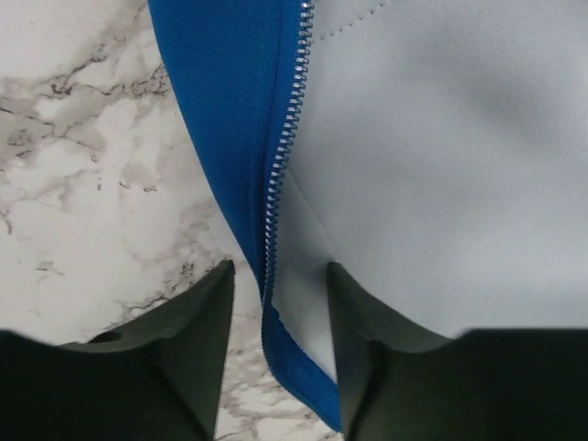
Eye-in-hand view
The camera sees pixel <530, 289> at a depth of 0.15 metres.
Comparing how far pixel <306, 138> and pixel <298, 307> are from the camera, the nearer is pixel <306, 138>.
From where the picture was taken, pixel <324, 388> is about 0.18 metres away.
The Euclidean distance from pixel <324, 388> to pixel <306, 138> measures 0.12 metres.
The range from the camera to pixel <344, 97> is 0.12 metres.
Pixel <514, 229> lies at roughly 0.14 metres from the camera.
